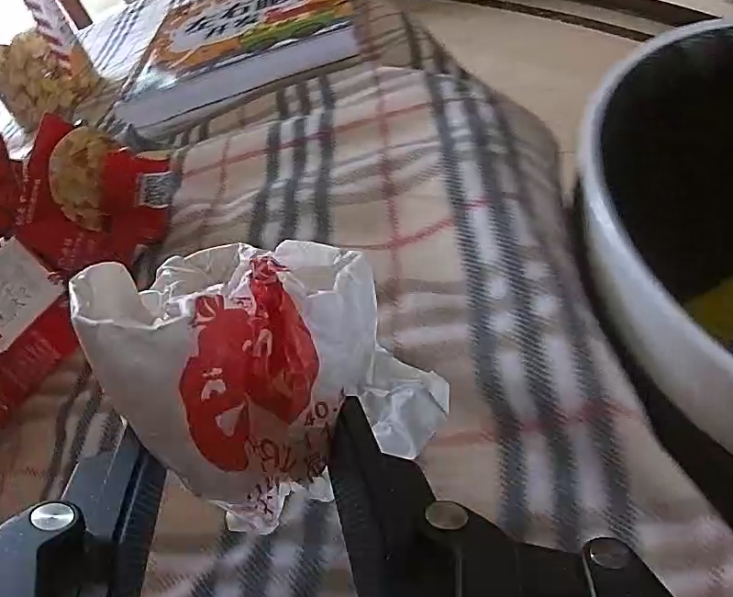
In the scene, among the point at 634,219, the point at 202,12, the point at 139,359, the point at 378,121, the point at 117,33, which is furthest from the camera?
the point at 117,33

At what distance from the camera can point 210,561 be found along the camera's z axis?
5.55 inches

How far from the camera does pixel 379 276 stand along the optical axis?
18.7 cm

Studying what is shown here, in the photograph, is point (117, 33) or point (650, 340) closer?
point (650, 340)

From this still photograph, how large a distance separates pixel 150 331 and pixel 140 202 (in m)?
0.165

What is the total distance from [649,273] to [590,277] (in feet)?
0.122

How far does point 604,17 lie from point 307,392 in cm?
146.2

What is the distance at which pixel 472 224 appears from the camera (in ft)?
0.592

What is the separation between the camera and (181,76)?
31.9cm

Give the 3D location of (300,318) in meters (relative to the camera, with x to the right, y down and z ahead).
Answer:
(-0.012, 0.003, 0.099)

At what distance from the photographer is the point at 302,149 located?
0.253m

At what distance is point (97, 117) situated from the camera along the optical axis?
0.390 meters

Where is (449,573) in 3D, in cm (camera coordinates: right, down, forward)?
(1.3, 3.8, 7.2)

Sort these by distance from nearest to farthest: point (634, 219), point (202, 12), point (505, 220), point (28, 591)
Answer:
1. point (28, 591)
2. point (505, 220)
3. point (634, 219)
4. point (202, 12)

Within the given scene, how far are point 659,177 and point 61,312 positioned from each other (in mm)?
253

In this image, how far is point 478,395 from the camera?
0.486 ft

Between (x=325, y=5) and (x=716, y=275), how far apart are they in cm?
28.2

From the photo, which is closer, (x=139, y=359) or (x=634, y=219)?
(x=139, y=359)

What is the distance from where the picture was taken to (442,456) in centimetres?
14.8

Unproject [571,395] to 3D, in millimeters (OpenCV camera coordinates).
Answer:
(51, 24, 132)

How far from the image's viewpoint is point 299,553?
138 mm

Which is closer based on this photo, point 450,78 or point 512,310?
point 512,310

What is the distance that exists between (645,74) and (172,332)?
211mm
